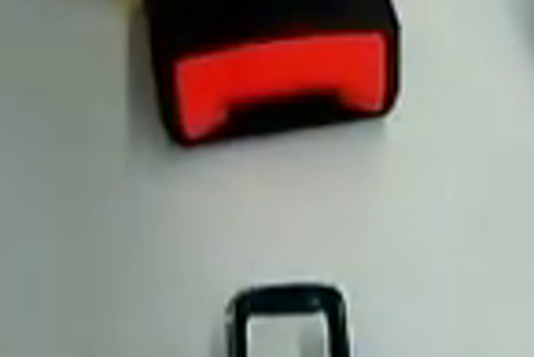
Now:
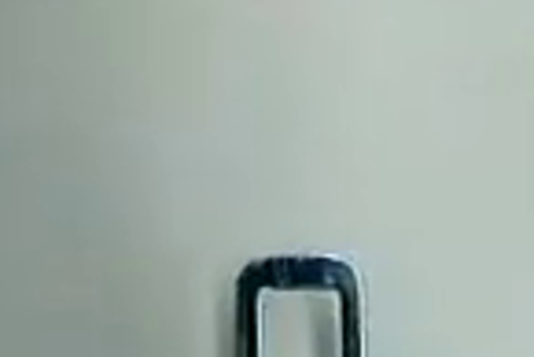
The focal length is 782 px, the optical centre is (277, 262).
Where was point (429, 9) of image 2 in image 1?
out of view
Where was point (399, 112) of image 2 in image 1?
out of view
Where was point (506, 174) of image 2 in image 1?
out of view
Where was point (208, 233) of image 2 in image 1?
out of view
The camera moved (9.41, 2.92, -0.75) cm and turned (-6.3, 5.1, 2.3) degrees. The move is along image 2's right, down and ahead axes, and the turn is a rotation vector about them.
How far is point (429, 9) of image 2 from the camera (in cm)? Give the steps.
Same point in image 1: out of view, so can't triangulate
Depth ≈ 17.8 cm
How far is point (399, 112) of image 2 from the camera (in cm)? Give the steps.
Same point in image 1: out of view, so can't triangulate
Depth ≈ 16.7 cm
